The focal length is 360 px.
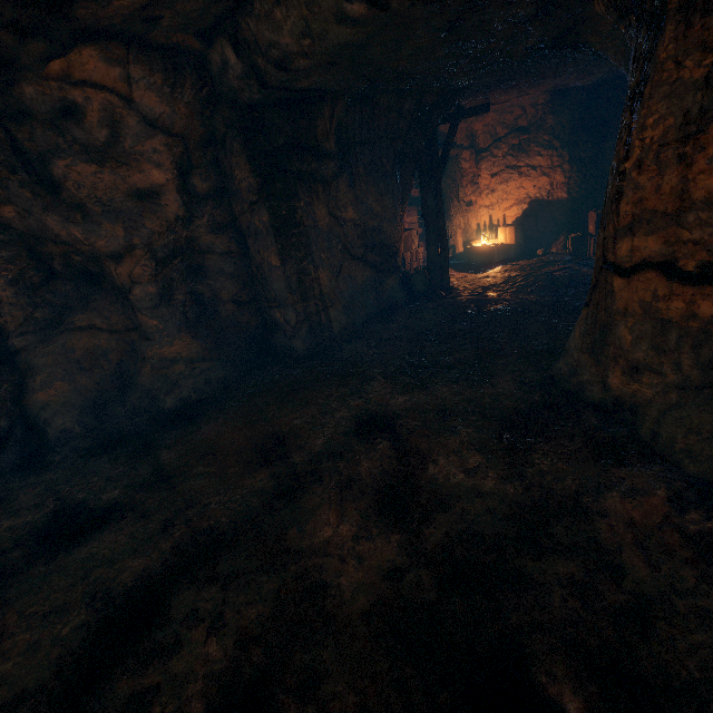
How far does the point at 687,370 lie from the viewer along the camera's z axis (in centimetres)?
315

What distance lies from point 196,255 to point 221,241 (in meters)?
0.56

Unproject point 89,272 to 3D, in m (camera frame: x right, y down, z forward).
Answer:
(-4.92, -1.55, 6.57)

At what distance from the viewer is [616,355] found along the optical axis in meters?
3.68

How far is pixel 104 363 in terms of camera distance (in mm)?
6422

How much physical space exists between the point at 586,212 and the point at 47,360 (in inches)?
558

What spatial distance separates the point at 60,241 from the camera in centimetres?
550

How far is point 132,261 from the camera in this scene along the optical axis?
19.2 feet

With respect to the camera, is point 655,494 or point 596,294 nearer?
point 655,494

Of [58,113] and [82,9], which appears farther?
[58,113]

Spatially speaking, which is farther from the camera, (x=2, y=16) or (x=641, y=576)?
(x=2, y=16)

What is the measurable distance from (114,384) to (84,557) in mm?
3857

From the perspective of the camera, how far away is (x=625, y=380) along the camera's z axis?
366 cm

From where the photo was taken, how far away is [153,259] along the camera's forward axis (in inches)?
239

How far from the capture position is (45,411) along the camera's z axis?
18.4 ft

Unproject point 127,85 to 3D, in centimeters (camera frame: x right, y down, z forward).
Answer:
(-306, -363, 477)

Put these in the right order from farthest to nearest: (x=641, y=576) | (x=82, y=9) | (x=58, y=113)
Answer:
(x=58, y=113) > (x=82, y=9) > (x=641, y=576)

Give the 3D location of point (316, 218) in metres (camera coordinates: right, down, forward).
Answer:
(-0.79, -2.75, 7.12)

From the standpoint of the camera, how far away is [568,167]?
1091 centimetres

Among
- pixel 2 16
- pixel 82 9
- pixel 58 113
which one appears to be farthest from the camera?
pixel 58 113

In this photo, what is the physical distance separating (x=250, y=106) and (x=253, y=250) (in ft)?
7.61

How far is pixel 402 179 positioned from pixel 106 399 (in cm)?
799

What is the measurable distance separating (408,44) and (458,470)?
5.51 metres
